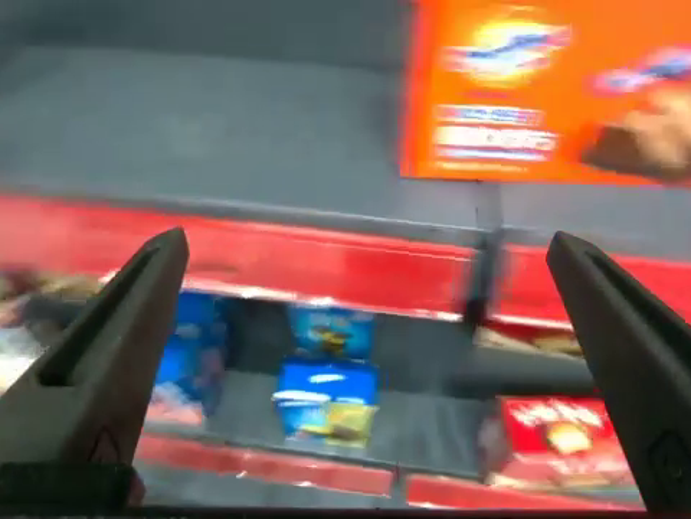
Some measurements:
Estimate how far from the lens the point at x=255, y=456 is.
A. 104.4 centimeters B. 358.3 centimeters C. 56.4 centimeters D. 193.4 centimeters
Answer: C.
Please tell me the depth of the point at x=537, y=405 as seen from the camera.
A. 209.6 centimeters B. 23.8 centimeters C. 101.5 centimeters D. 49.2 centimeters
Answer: D.
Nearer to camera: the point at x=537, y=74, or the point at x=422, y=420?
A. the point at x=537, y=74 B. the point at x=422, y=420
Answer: A.
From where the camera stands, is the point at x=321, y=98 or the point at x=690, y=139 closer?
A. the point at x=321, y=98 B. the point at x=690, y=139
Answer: B.
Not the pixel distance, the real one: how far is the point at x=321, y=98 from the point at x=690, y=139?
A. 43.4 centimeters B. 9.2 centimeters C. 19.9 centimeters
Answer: C.
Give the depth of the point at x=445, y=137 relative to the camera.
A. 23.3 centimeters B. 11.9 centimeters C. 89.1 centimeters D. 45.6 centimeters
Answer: A.
